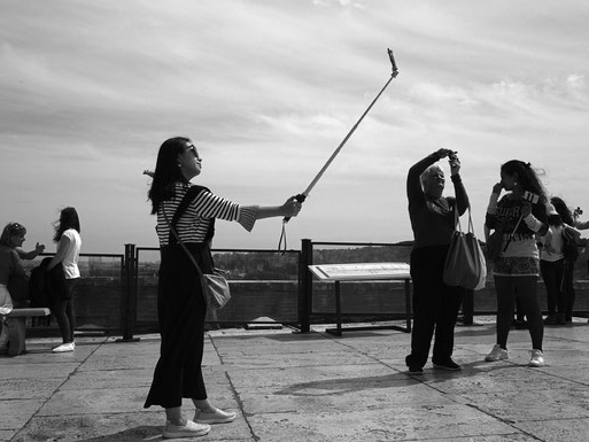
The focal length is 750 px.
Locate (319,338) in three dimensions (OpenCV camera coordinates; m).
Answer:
(0.33, 1.51, 9.62)

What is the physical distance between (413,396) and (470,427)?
983 millimetres

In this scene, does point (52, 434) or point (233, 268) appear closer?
point (52, 434)

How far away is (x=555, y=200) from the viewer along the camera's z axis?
9892 mm

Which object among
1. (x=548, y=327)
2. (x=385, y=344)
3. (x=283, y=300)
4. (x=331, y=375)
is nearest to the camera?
(x=331, y=375)

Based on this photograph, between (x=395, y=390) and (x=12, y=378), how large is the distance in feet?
11.2

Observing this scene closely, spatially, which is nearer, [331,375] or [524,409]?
[524,409]

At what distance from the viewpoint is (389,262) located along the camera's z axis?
35.5 ft

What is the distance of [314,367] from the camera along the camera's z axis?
687 centimetres

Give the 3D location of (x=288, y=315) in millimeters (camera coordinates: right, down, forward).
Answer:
(-83, 1377, 10909)

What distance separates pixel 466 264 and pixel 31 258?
5.34 meters

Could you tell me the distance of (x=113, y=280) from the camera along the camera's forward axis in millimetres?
10409

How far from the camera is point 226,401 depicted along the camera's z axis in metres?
5.34

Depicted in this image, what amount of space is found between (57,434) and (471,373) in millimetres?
3401

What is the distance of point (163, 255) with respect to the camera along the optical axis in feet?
14.5

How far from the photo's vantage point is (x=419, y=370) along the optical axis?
6308 mm

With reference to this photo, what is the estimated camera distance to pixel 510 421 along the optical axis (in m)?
4.47

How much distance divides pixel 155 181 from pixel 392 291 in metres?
10.4

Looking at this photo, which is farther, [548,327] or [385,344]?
[548,327]

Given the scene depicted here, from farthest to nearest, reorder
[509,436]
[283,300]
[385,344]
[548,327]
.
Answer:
[283,300]
[548,327]
[385,344]
[509,436]

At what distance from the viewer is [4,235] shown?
8697 millimetres

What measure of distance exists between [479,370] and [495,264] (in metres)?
1.05

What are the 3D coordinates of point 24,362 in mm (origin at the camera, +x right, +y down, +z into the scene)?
(-2775, 1453, 7745)
